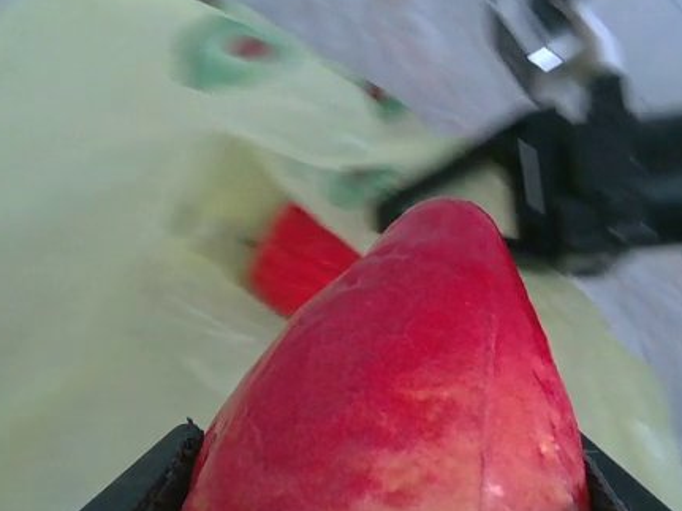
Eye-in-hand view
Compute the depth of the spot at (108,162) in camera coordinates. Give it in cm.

36.6 cm

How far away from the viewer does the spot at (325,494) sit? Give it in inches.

2.6 in

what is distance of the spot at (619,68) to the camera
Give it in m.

0.233 m

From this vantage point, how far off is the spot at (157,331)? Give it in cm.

32.5 cm

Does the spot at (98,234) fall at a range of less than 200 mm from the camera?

no

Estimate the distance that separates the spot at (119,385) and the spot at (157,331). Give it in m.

0.034 m

